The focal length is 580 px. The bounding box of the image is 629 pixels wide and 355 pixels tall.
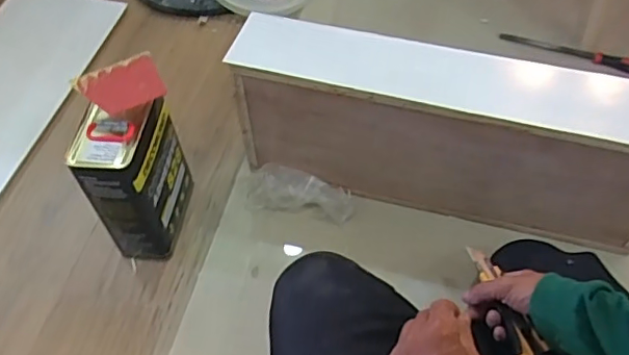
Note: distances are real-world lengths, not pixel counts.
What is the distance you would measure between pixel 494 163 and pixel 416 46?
0.666ft

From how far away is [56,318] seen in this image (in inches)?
34.96

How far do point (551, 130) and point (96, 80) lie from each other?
0.605 meters

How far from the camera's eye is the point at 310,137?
903 millimetres

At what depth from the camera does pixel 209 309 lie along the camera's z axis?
848 mm

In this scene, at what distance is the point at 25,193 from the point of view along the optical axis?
1.045 metres

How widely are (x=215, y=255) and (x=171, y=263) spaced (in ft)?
0.231

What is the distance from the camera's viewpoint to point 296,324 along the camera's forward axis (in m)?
0.605

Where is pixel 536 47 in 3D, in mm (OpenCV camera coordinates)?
(451, -263, 1145)

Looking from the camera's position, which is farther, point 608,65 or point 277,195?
point 608,65

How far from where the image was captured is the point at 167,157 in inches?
34.57

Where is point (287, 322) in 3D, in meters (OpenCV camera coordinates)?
(-0.029, 0.157, 0.634)

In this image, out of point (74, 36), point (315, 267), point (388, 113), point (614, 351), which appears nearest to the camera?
point (614, 351)

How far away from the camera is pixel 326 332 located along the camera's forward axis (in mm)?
577

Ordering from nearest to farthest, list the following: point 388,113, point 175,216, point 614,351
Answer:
point 614,351
point 388,113
point 175,216

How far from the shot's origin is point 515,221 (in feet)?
3.004

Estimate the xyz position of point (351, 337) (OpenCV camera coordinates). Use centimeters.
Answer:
(3.7, 15.8, 57.4)

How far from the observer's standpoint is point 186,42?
1257mm

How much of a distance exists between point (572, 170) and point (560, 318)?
0.314 m

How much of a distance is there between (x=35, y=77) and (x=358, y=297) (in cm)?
88.7

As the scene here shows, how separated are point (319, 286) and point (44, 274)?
0.525 metres

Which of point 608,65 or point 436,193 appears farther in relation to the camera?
point 608,65

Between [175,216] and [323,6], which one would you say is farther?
[323,6]
